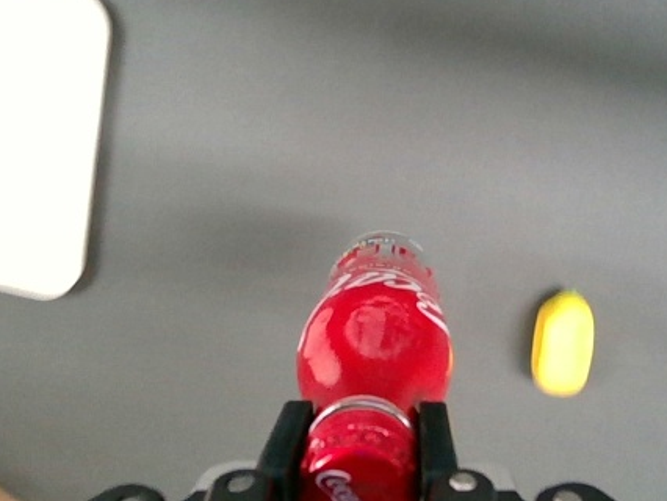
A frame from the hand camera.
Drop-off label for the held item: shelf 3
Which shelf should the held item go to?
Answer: It should go to shelf 3.
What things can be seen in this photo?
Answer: There is a red Coca-Cola bottle, a small yellow object, a white object with rounded corners, and black gripper fingers on a grey surface.
Could you work out the distance between the red cap @ [356, 495] and the bottle @ [374, 331] (centimetres)?
Answer: 5.9 cm
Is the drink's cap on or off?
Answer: The cap is on.
Tell me the distance between the camera and the spot at [168, 412]. Report lengths in centimetres.
Answer: 58.3 cm
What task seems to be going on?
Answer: Gripping or moving a bottle
